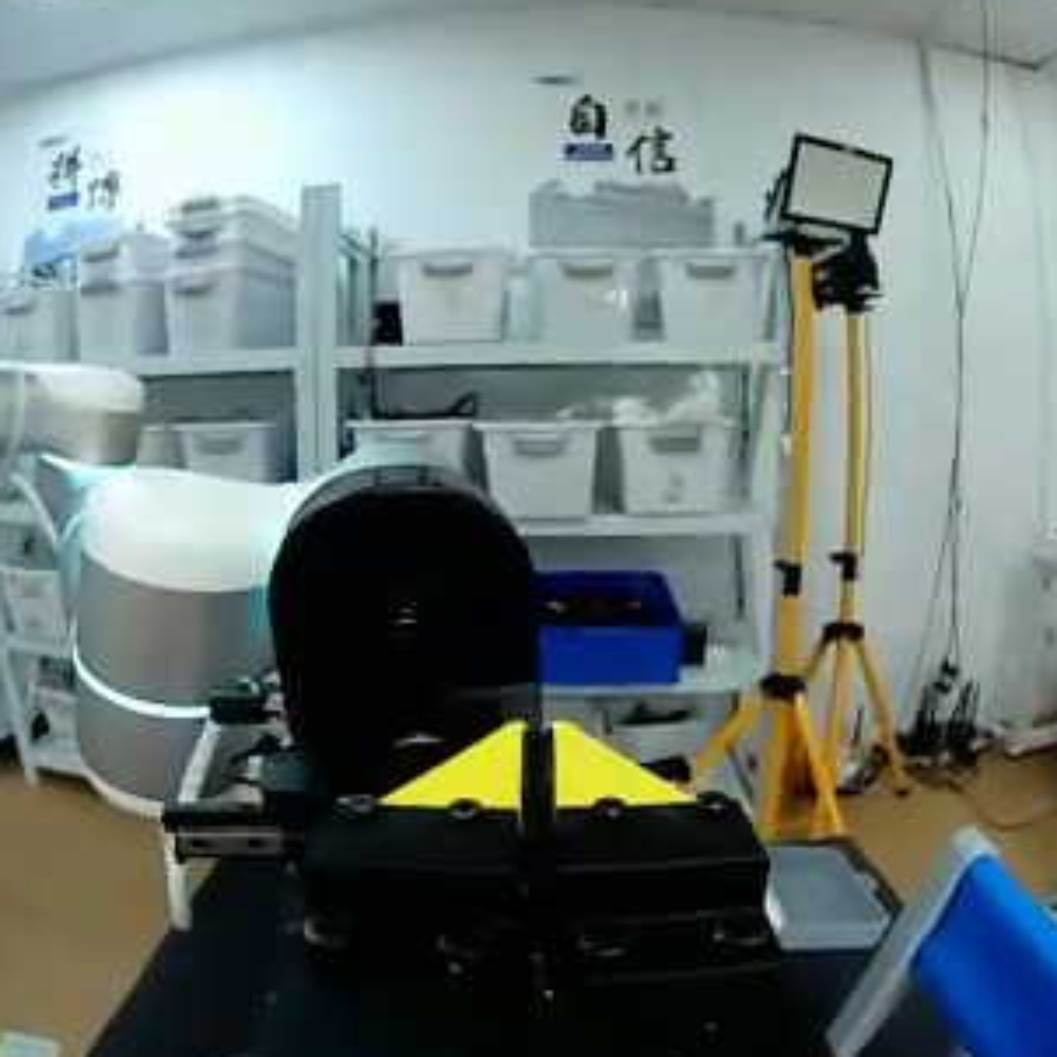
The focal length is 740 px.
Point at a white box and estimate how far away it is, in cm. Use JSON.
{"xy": [540, 467], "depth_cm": 171.5}
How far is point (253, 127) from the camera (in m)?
2.258
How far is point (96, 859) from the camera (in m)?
1.579
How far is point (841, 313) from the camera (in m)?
2.241
